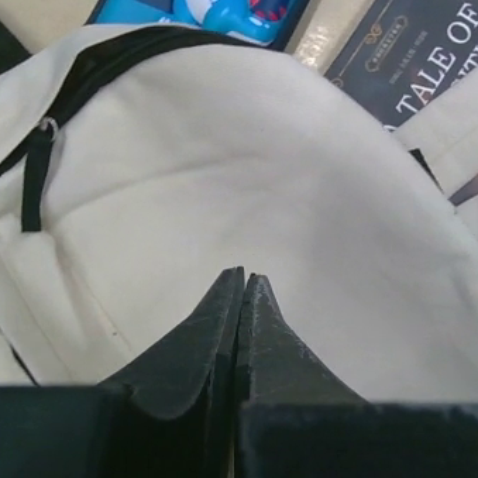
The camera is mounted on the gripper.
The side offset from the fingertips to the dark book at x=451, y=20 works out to 111 mm to the right.
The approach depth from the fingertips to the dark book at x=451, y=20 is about 204 mm.
